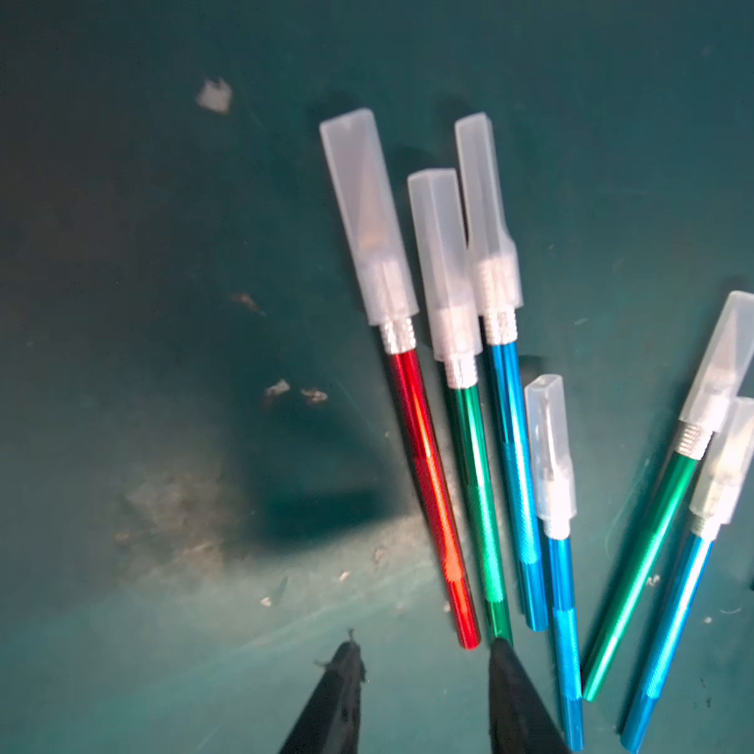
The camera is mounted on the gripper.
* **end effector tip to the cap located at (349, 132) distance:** 11 cm
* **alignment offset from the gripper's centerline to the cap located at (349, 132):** 2 cm to the left, 10 cm up
